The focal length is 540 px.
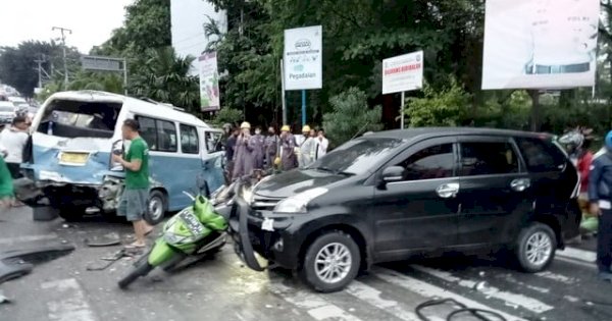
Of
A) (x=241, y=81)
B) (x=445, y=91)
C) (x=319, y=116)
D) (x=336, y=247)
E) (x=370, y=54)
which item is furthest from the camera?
(x=241, y=81)

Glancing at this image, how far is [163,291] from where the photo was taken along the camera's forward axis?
18.6 feet

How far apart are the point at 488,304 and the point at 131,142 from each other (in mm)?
4829

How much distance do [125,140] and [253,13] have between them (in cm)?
2230

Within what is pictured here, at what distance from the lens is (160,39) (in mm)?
36906

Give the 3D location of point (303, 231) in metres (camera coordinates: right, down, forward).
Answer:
(-0.03, 0.71, 5.35)

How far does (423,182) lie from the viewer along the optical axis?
5.89 meters

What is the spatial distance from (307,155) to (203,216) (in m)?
7.25

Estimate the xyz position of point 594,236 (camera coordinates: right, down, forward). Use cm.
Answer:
(442, 117, 829)

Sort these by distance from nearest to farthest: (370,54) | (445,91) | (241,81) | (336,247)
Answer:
(336,247) → (445,91) → (370,54) → (241,81)

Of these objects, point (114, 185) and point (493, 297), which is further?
point (114, 185)

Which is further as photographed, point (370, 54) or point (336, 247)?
point (370, 54)

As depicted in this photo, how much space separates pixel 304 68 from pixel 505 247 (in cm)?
844

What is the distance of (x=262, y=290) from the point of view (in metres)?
5.70

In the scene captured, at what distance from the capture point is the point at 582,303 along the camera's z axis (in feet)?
17.8

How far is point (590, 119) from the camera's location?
39.6 feet

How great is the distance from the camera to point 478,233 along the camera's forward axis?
615cm

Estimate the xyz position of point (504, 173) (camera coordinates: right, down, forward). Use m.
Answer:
(2.33, 0.16, 6.33)

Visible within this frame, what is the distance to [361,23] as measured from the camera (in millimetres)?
18141

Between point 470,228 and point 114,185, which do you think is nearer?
point 470,228

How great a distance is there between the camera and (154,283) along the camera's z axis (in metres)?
5.96

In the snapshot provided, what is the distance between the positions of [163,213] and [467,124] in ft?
24.0

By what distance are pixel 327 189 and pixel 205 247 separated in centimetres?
190
